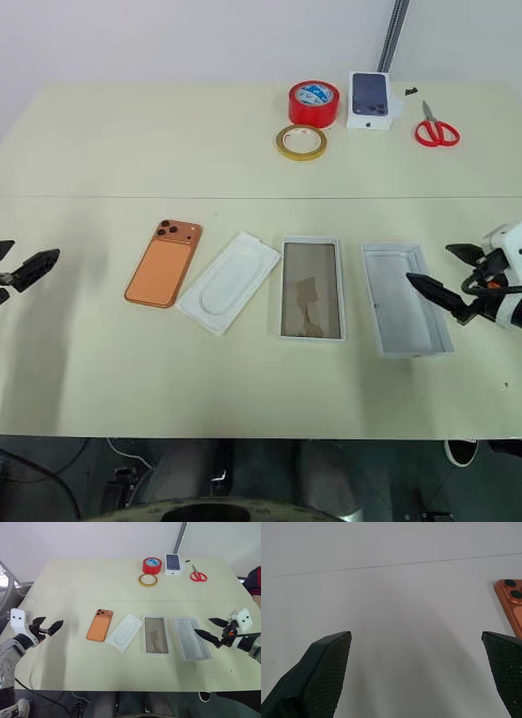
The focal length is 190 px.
depth to point (436, 708)	13.8 centimetres.
depth to point (285, 683)	6.1 centimetres.
depth to point (377, 688)	14.9 centimetres.
depth to point (445, 634)	18.0 centimetres.
